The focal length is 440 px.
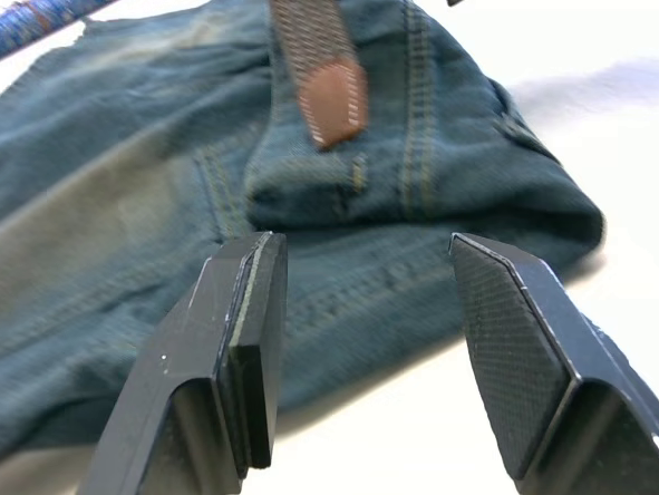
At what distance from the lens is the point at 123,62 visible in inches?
15.60

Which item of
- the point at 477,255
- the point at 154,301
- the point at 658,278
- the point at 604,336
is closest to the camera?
the point at 604,336

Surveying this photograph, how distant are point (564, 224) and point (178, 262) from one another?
16.0 centimetres

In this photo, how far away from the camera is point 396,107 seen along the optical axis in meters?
0.212

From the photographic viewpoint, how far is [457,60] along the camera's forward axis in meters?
0.214

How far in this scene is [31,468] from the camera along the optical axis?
0.146 meters

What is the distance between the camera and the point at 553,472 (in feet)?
0.206

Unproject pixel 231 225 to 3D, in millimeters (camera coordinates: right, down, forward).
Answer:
(-44, -10, 197)

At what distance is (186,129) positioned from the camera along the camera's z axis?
0.880 feet

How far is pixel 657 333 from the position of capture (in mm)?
131

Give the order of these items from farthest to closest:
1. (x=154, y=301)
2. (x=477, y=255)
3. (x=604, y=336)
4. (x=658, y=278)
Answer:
(x=154, y=301) → (x=658, y=278) → (x=477, y=255) → (x=604, y=336)

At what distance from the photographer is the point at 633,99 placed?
0.210 metres

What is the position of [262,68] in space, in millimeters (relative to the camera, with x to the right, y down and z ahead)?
(-49, -131, 316)

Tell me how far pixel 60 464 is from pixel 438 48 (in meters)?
0.237

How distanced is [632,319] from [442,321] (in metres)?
0.059

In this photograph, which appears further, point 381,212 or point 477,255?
point 381,212

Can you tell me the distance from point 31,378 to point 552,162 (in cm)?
22.0

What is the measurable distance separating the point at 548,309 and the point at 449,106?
16.2 cm

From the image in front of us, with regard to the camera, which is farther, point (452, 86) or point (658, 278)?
point (452, 86)

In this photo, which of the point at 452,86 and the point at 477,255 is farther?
the point at 452,86

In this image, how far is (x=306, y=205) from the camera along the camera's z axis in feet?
0.622

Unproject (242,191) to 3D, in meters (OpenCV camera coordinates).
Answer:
(-0.042, -0.027, 0.212)

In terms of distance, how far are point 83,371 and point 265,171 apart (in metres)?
0.107
